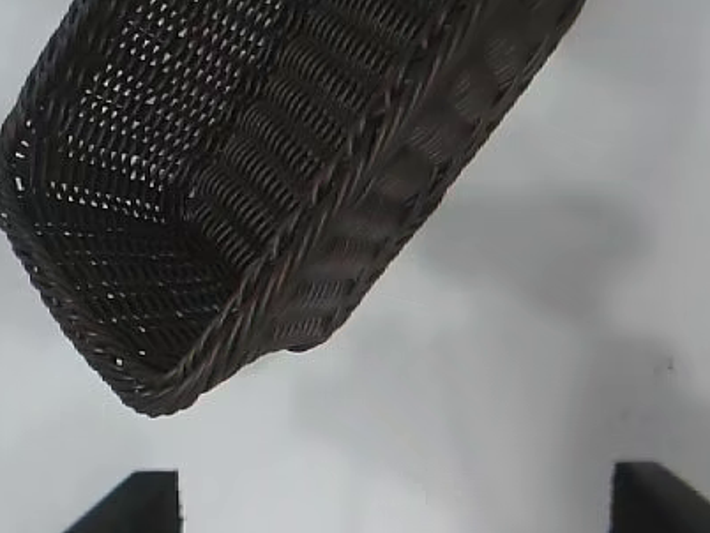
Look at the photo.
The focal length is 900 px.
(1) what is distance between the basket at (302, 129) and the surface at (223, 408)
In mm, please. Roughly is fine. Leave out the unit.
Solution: 138
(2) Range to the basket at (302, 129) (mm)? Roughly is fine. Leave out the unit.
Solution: 435
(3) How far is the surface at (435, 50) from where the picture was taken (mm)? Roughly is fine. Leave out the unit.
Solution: 291
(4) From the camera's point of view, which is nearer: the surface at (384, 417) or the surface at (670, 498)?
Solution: surface at (670, 498)
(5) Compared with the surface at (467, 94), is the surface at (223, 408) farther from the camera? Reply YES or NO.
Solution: YES.
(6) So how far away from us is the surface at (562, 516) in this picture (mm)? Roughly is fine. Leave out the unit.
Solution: 322
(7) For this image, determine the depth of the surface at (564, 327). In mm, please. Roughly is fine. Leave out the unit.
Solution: 341
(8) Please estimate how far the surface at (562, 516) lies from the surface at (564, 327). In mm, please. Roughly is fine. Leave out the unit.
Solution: 70
